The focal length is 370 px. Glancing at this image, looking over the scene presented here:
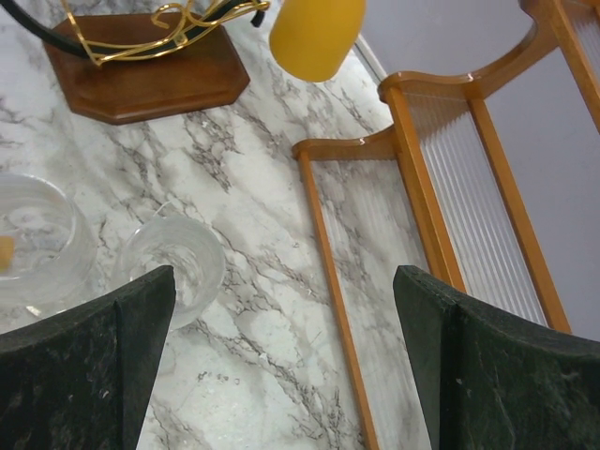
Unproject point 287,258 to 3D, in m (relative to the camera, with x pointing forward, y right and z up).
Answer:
(0.440, -0.017, -0.037)

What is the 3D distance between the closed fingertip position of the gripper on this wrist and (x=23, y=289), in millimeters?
149

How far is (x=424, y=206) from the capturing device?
0.341 metres

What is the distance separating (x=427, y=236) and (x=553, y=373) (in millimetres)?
300

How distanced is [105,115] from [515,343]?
1.416 ft

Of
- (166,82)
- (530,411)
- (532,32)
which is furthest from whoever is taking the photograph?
(166,82)

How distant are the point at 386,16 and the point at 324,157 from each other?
28.0 centimetres

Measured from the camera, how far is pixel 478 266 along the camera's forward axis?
54.2 cm

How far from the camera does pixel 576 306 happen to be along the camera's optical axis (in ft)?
1.824

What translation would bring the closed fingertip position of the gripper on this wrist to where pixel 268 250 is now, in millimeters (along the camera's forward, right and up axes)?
(283, -32, -10)

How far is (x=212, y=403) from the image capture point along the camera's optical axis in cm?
35.8

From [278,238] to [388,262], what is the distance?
159 millimetres

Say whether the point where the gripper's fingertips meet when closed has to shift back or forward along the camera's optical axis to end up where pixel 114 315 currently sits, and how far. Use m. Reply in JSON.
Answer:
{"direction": "back", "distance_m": 0.050}

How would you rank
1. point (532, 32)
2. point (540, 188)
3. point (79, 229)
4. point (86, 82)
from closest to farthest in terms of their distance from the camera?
point (79, 229)
point (532, 32)
point (86, 82)
point (540, 188)

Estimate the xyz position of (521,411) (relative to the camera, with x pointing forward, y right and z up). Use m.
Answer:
(0.067, 0.041, -0.034)

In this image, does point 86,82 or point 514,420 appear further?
point 86,82

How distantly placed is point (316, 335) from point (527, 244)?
0.813 feet

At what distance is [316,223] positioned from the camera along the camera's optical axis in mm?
450

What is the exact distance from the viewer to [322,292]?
44.5 cm

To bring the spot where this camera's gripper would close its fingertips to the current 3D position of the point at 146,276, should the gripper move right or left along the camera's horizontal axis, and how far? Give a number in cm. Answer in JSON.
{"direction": "left", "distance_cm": 4.7}

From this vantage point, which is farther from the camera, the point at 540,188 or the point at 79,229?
the point at 540,188

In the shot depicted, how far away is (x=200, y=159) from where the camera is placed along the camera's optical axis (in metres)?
0.432

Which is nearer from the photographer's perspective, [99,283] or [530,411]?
[530,411]

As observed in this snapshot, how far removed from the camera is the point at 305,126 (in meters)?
0.514

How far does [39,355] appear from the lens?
0.070 m

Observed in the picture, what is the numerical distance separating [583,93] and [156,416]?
432 mm

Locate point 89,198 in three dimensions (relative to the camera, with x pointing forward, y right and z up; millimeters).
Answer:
(369, -214, 29)
